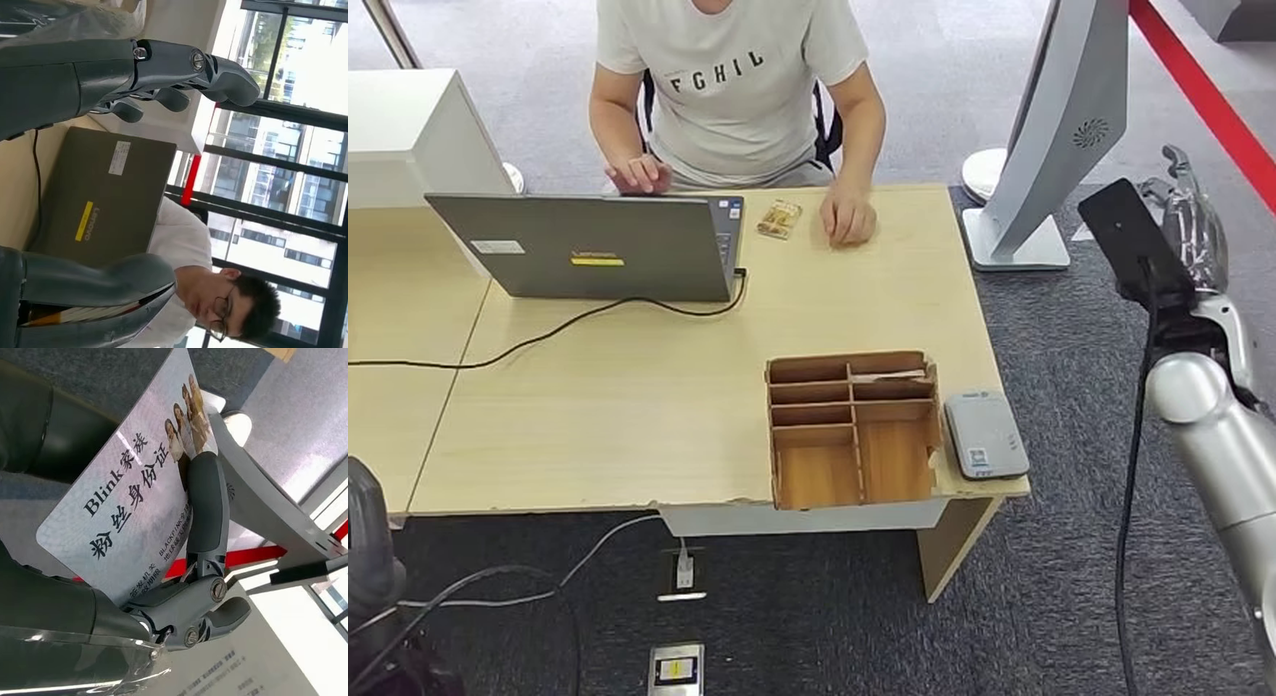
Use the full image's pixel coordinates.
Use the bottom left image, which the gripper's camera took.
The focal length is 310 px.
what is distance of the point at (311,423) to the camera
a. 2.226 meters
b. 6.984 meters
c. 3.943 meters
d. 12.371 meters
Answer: a.
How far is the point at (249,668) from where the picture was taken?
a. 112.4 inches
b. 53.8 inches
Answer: a.
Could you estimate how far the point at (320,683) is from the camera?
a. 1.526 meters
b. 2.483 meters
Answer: b.
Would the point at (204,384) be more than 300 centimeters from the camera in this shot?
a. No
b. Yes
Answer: a.
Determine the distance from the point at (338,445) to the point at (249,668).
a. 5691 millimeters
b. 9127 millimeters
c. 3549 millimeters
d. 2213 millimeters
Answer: d.
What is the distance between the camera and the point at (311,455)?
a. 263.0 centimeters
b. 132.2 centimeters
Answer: a.
